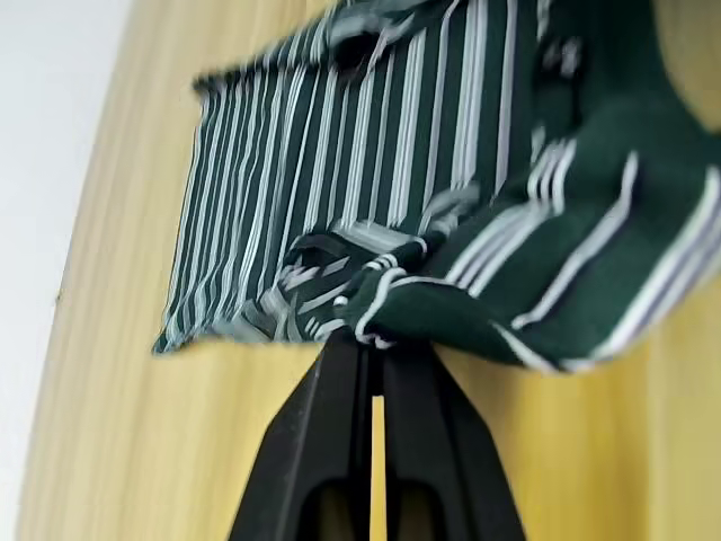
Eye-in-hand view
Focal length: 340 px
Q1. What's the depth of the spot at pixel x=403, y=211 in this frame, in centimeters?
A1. Around 16.7 cm.

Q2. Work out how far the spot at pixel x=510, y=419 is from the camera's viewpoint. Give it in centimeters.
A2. The spot at pixel x=510, y=419 sits about 13.6 cm away.

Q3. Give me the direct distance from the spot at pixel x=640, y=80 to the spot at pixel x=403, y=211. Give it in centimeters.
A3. Straight line: 9.6 cm.

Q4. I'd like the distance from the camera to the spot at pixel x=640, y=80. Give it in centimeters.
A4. 11.3 cm, roughly.

